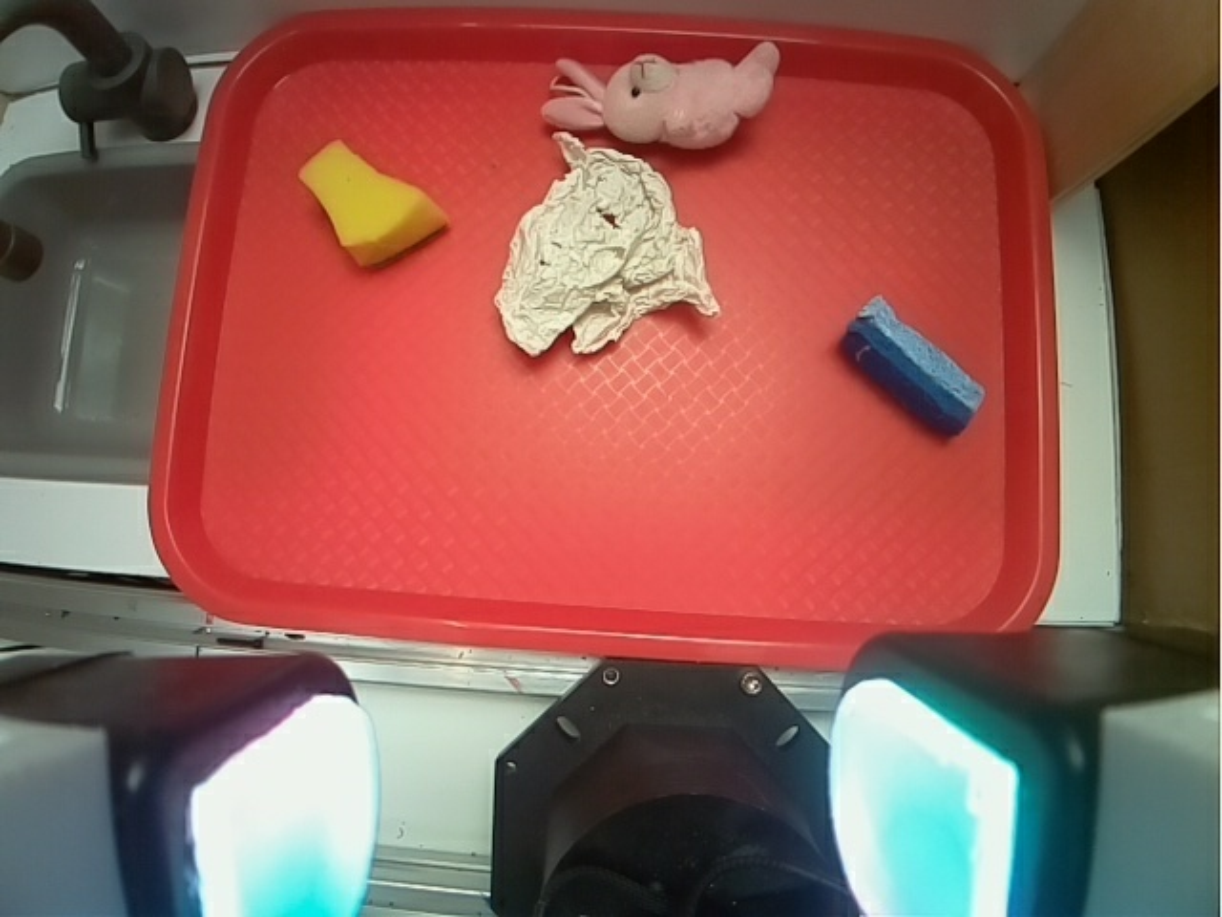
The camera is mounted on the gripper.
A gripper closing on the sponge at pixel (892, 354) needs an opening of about 2.7 centimetres.
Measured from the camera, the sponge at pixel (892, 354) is 27.0 centimetres away.
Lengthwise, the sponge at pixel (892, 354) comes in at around 6.7 centimetres.
